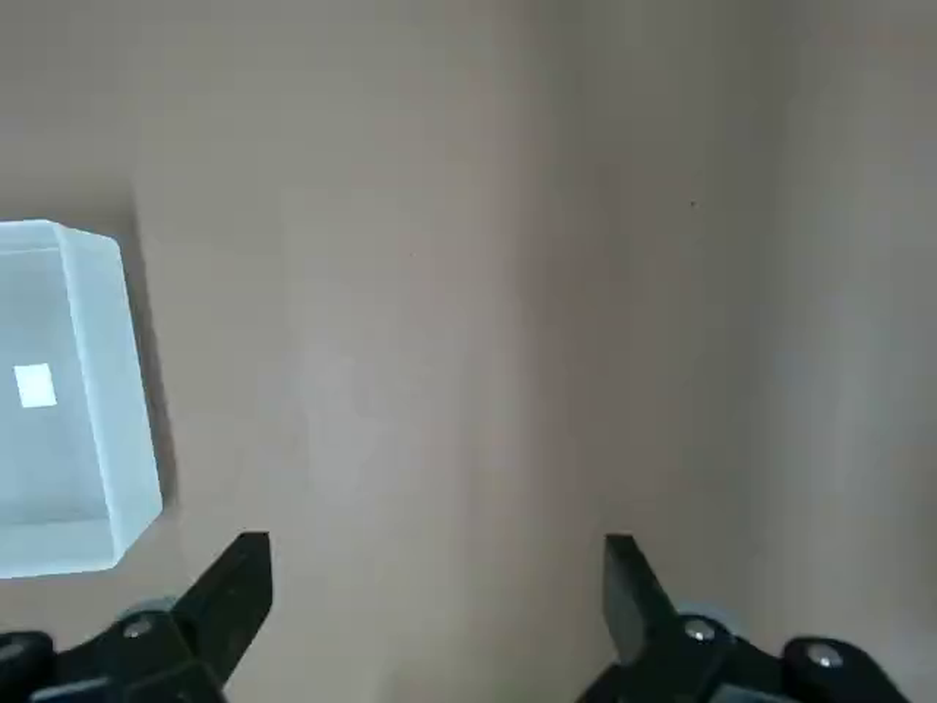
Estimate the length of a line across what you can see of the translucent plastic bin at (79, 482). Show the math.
True span ≈ 31.3 cm
Edge pixels: (81, 232), (81, 570)
Apparent span = 570 − 232 = 338 px
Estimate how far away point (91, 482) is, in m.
0.616
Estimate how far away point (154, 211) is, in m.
0.579
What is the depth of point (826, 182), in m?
0.593
